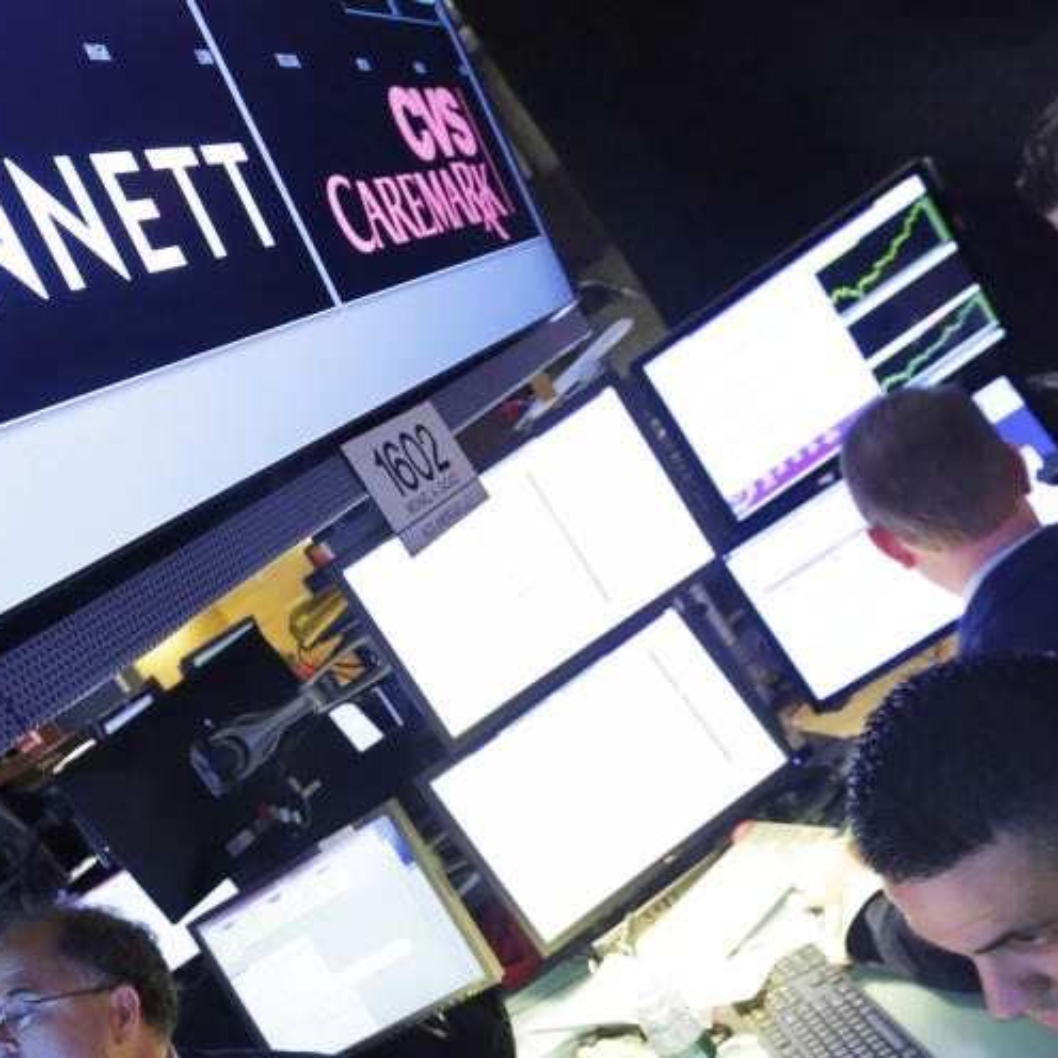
the paper document on desk located at <736, 909> / the computer monitor located at <867, 587> larger: the computer monitor
Euclidean distance the paper document on desk located at <736, 909> to the black keyboard located at <839, 1044>: 34 cm
